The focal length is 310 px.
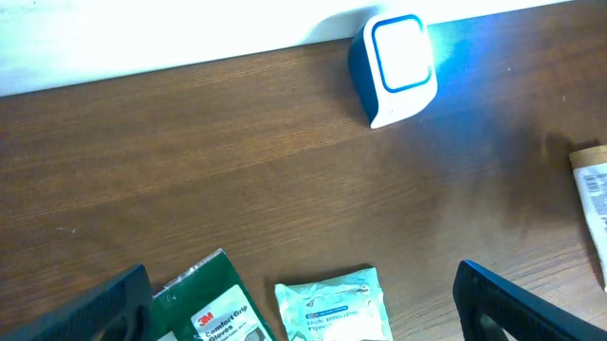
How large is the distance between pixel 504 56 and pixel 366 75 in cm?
29.0

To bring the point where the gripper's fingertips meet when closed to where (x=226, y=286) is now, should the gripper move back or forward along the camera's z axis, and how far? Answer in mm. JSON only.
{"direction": "forward", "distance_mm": 253}

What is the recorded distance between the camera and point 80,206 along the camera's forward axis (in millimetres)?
340

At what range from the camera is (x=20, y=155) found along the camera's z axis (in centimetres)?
34.0

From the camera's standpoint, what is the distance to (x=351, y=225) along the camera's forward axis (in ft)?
1.301

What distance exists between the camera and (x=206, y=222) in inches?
14.30

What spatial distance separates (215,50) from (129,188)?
0.647ft

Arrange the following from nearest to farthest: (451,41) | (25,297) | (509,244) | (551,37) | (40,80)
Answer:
1. (25,297)
2. (40,80)
3. (509,244)
4. (451,41)
5. (551,37)

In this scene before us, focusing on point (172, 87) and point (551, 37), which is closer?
point (172, 87)

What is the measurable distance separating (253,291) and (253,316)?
0.090ft

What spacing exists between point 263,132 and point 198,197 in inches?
4.49

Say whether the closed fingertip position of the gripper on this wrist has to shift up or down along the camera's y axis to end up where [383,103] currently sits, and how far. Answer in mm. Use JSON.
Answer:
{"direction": "up", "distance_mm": 116}

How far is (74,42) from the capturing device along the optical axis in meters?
0.306

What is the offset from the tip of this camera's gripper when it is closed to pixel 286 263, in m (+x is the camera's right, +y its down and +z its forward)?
(-0.021, 0.078, 0.276)

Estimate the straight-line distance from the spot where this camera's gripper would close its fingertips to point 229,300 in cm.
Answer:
28.4

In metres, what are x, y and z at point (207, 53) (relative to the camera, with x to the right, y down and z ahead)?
(-0.124, -0.149, 0.389)

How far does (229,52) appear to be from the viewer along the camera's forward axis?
401 millimetres

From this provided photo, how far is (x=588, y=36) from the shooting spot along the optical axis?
0.554 m

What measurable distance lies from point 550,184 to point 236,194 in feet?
1.553

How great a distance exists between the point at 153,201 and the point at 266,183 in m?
0.133

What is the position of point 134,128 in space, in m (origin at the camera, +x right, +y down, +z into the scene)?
(-0.206, -0.052, 0.369)

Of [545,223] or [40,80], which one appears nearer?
[40,80]

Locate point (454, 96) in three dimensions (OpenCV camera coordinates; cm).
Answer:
(23.0, -11.5, 47.0)

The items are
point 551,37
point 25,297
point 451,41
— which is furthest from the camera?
point 551,37

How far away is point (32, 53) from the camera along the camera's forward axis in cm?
30.4

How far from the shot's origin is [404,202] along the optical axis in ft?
1.369

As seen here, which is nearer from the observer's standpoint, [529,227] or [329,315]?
[329,315]
